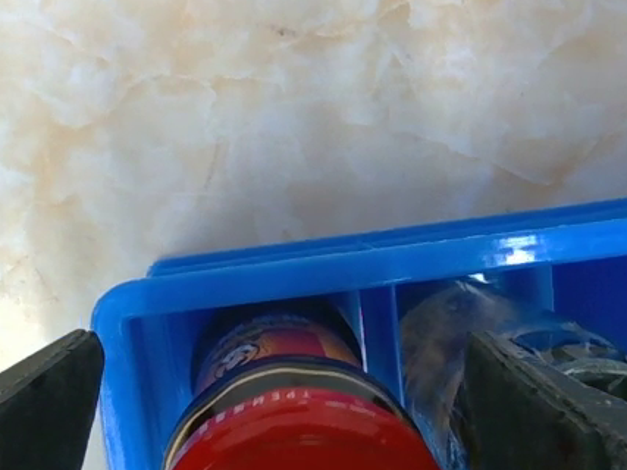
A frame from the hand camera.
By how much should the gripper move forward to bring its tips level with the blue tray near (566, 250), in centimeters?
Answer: 3.9 cm
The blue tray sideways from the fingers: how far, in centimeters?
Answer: Right by 8.2 cm
